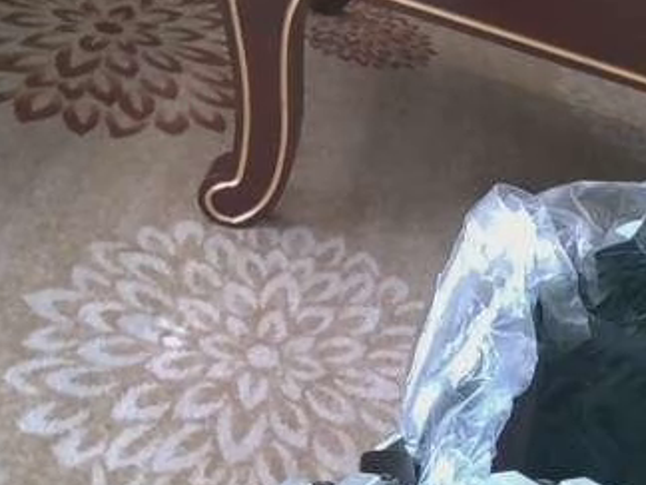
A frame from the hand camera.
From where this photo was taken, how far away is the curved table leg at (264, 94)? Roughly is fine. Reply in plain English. Relative to the camera, the curved table leg at (264, 94) sits at a depth of 82 cm.
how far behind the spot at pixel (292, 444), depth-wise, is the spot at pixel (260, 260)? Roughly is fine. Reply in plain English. The difference in camera distance, the spot at pixel (260, 260) minus the spot at pixel (292, 444), is 18 cm.
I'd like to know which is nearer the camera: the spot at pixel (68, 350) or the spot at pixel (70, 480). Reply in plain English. Weighing the spot at pixel (68, 350) against the spot at pixel (70, 480) for camera distance, the nearer is the spot at pixel (70, 480).
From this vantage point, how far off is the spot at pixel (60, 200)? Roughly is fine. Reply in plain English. The depth at the spot at pixel (60, 200) is 88 cm.
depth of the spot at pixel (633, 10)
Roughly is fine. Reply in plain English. The estimated depth of the spot at pixel (633, 10) from the camera is 70 cm.
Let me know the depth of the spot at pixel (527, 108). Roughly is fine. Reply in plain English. Looking through the camera, the spot at pixel (527, 108) is about 136 cm away.
